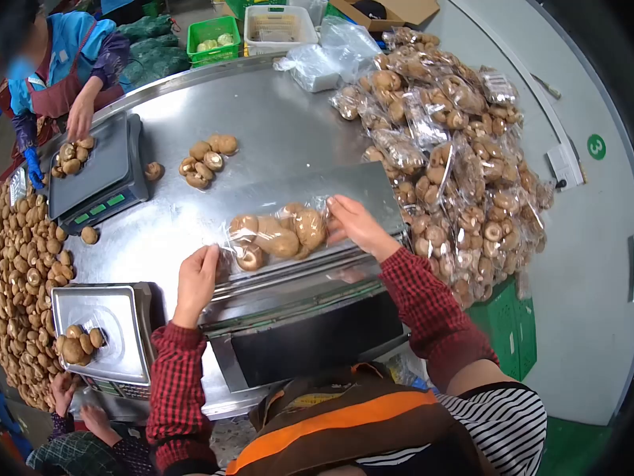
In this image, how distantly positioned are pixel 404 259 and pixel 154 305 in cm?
59.5

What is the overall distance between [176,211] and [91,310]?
36.5 centimetres

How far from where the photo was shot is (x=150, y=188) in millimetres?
576

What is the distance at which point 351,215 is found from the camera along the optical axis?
404 mm

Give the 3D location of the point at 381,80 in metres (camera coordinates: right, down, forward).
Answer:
(0.194, -0.454, 0.582)

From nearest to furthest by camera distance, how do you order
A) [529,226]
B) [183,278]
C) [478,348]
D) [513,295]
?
[478,348] < [183,278] < [529,226] < [513,295]

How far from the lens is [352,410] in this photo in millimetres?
219

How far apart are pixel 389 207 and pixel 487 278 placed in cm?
41.4

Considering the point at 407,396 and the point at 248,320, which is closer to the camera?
the point at 407,396

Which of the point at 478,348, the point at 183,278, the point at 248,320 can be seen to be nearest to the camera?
the point at 478,348

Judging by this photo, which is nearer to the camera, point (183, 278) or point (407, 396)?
point (407, 396)

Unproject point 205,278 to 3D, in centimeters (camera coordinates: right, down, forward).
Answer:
(-17.6, 6.5, 35.1)

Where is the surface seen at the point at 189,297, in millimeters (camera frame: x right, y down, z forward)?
(-192, 91, 324)

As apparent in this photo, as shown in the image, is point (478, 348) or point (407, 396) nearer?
point (407, 396)

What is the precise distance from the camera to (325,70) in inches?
26.06

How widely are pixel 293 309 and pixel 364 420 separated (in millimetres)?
290

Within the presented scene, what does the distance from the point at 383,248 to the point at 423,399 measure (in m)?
0.258

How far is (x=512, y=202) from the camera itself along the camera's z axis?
464mm

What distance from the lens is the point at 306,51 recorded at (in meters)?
0.697

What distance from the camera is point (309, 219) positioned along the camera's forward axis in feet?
1.314

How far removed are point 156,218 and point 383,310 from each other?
711 mm

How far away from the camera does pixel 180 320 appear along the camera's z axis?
30.8cm

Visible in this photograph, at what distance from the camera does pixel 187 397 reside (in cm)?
27.5
